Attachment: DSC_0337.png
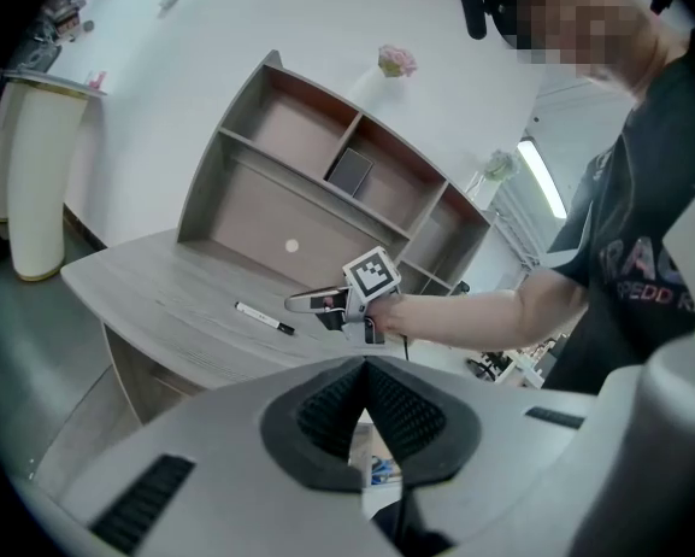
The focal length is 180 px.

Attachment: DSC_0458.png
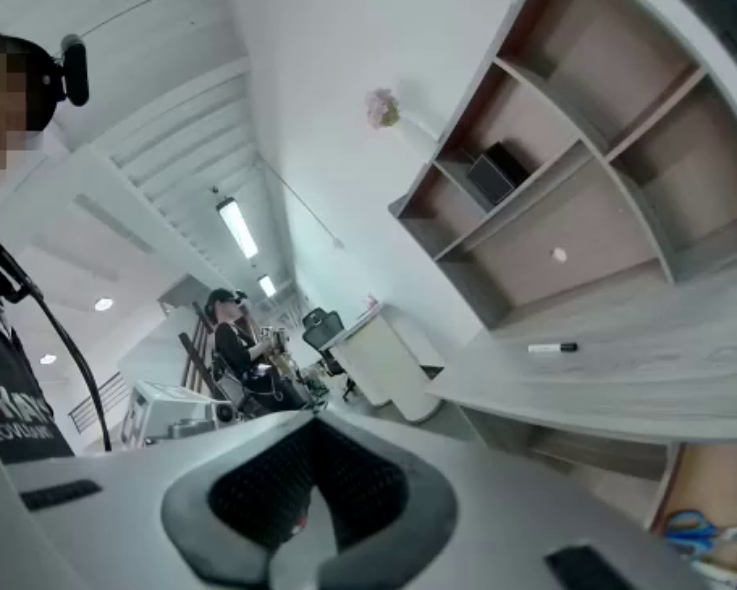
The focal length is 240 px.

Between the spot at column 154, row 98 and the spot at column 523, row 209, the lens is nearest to the spot at column 523, row 209.
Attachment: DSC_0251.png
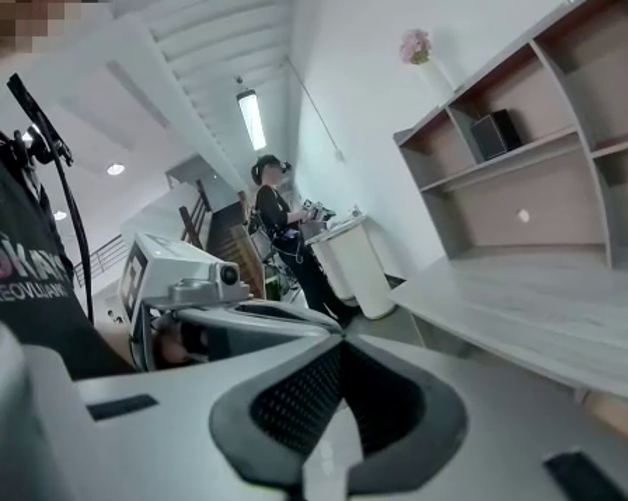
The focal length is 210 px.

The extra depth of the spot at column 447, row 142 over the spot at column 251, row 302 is 0.43 meters.
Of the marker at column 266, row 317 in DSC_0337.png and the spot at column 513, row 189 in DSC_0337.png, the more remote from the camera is the spot at column 513, row 189 in DSC_0337.png.
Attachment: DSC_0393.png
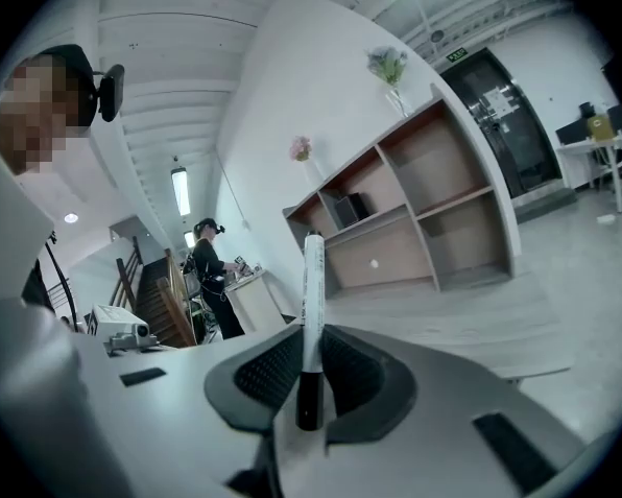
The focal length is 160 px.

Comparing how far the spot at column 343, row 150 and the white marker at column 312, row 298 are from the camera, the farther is the spot at column 343, row 150.
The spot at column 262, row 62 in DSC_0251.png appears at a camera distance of 1.47 meters.
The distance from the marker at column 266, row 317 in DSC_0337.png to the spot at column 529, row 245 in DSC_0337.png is 4.87 meters.
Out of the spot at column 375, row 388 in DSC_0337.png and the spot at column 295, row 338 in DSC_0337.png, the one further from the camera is the spot at column 295, row 338 in DSC_0337.png.
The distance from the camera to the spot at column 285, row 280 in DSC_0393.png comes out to 1.45 meters.
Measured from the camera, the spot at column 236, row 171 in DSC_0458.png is 1.77 meters away.
